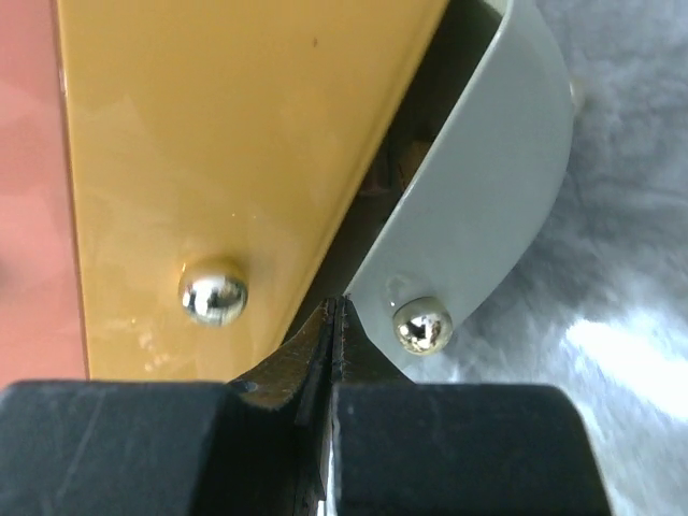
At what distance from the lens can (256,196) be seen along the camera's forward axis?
133 millimetres

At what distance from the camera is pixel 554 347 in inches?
7.20

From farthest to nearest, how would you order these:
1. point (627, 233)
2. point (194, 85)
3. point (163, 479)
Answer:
1. point (627, 233)
2. point (194, 85)
3. point (163, 479)

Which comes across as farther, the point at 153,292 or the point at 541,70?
the point at 153,292

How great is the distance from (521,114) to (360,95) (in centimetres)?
4.9

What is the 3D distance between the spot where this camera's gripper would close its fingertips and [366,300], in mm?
11

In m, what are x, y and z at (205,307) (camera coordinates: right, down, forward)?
(-0.049, 0.017, 0.141)

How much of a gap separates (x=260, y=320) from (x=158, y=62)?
4.05 inches

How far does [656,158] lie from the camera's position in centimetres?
14.8

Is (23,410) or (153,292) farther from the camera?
(153,292)

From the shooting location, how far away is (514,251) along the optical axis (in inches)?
6.35

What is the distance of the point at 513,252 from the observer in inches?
6.35

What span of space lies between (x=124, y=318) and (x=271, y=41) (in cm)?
10.8

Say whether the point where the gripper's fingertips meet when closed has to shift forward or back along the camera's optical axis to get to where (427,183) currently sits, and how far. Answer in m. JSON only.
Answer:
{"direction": "back", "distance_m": 0.019}

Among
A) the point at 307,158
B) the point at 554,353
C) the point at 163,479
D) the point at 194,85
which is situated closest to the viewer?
the point at 163,479

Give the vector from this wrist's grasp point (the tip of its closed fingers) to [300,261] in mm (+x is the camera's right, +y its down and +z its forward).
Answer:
(-14, -16, 9)

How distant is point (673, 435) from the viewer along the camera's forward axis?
144 mm

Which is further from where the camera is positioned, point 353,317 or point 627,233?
point 627,233

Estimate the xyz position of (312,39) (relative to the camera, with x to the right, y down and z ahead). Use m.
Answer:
(-0.010, -0.056, 0.109)

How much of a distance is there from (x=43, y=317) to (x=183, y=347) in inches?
1.92

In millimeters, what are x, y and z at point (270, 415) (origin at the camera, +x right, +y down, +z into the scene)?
(-9, 17, 45)

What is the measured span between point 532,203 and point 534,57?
0.050 m

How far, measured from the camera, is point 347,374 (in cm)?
8.1

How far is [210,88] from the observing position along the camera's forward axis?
0.109 meters

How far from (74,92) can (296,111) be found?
54mm

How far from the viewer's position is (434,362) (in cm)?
25.1

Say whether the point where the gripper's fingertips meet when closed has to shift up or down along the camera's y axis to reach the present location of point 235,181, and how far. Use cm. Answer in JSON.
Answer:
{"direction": "up", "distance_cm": 4.1}
